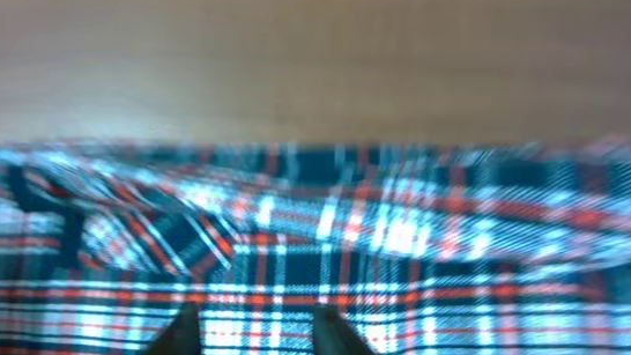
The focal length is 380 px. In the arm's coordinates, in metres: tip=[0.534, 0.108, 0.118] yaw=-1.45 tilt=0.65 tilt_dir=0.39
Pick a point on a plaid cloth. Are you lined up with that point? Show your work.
Plaid cloth: at (462, 245)
Spot straight below the gripper: (308, 286)
Error right in the image ≈ 0.083 m
Error up in the image ≈ 0.023 m
Image right, in the arm's axes = (cos(yaw), sin(yaw)) = (cos(-1.45), sin(-1.45)) = (0.121, -0.993)
Image up, in the arm's axes = (-sin(yaw), cos(yaw)) = (0.993, 0.121)
Move = error right · image right + error up · image up = 0.083 · (0.121, -0.993) + 0.023 · (0.993, 0.121) = (0.033, -0.080) m
New position = tip + move = (0.534, 0.108) + (0.033, -0.080) = (0.567, 0.028) m
Length of the move = √(0.033² + (-0.080)²) = 0.087 m
Lined up (within 0.02 m)? 0.087 ≥ 0.02, so no
